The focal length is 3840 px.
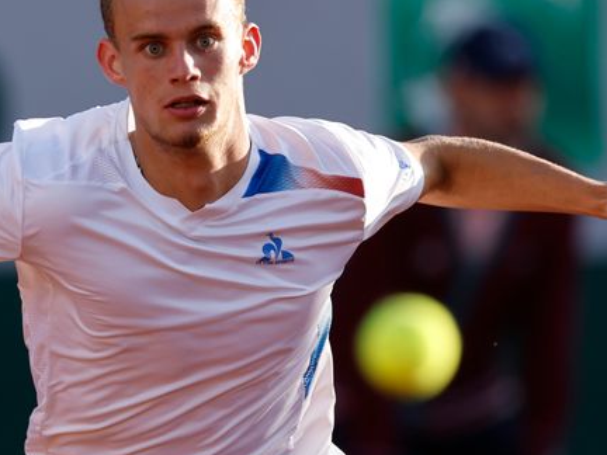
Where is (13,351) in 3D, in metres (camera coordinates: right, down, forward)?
(-1.25, 0.54, 16.57)

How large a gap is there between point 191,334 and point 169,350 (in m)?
0.06

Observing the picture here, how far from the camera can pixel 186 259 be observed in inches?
354

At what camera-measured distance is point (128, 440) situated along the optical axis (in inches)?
359

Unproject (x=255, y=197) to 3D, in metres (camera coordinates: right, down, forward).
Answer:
(-0.12, -0.07, 9.23)

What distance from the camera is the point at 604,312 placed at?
17.4 m

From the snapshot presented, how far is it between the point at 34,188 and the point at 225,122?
21.9 inches

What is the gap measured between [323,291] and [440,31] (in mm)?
7638

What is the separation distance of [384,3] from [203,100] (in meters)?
8.16

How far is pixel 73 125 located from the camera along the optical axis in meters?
9.20

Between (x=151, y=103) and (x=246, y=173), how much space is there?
528 mm

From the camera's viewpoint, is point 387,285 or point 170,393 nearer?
point 170,393

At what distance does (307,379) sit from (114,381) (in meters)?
0.67

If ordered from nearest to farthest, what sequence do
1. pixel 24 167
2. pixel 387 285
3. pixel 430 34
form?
pixel 24 167 < pixel 387 285 < pixel 430 34

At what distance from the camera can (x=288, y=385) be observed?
936cm

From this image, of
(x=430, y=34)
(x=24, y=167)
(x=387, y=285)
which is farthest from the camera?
(x=430, y=34)

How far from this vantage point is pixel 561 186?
961 cm

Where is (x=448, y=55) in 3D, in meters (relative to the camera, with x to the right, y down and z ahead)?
(0.54, -0.64, 14.24)

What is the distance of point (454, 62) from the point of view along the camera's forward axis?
13.8 metres

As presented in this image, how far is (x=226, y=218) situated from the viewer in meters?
9.13

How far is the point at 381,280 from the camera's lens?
1249cm

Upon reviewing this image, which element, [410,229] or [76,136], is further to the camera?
[410,229]

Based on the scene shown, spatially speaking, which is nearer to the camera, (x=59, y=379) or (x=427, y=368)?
(x=59, y=379)
